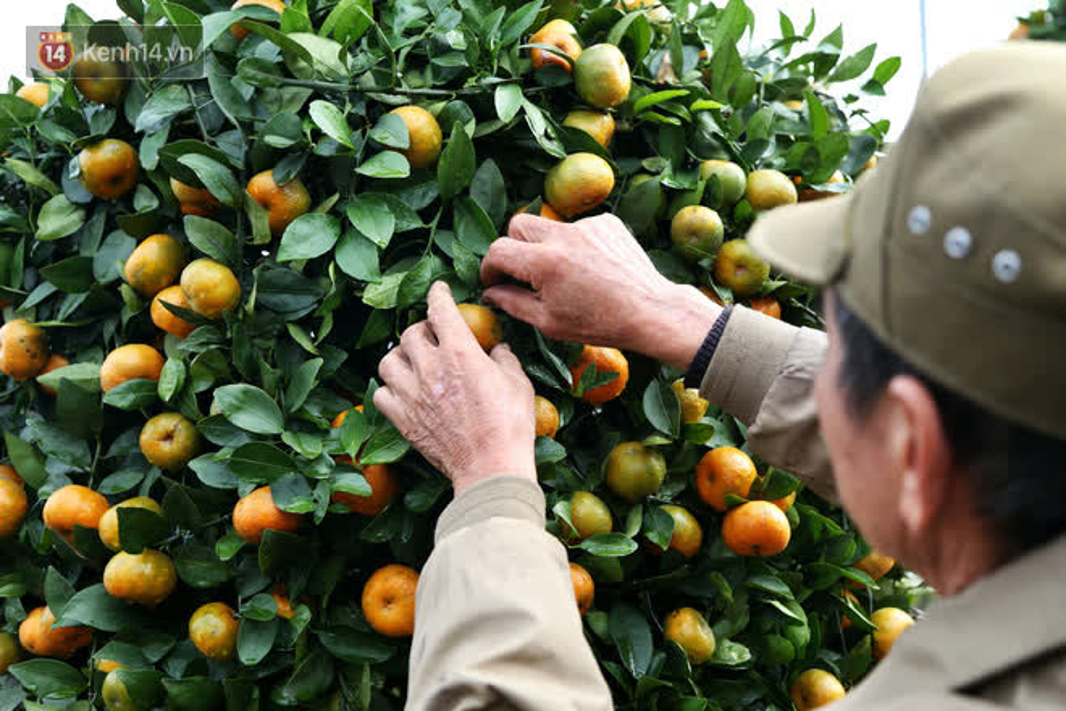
The estimated length of the black wristband is seven centimetres.
At its longest, the ripe orange fruit located at (141, 577) measures roughly six centimetres.
The estimated depth of the black wristband from the camera is one hundred two centimetres.
